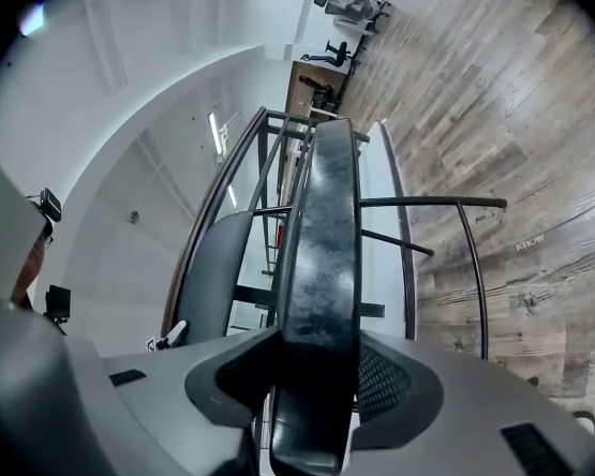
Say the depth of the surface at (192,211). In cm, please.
426.7 cm.

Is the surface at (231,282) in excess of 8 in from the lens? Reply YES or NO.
YES.

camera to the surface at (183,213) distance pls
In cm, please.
404.0 cm.

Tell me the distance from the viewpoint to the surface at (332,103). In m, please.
3.577 m.

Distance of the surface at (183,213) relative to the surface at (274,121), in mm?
3818 mm.

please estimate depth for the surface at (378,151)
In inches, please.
39.3 in.

